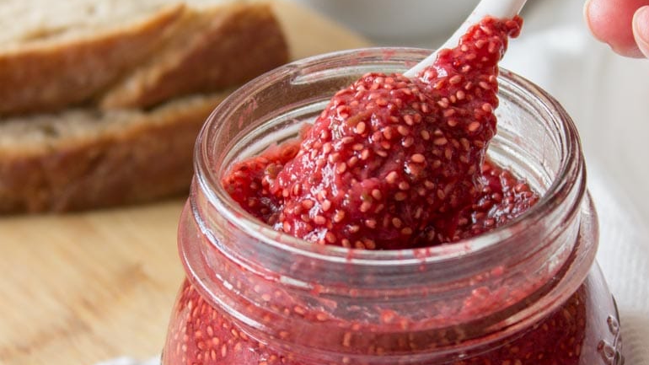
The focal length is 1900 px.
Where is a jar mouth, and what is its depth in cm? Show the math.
Location: (388, 276)
Edges: (187, 212), (595, 238)
Size in the image = √((595 - 187)² + (238 - 212)²) = 409 px
Actual size ≈ 6.9 cm
Distance = focal length · actual size / size in the image = 1900 · 6.9 / 409 = 32.1 cm
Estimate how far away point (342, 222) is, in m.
0.32
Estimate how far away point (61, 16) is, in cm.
50.7
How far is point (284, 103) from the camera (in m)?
0.36
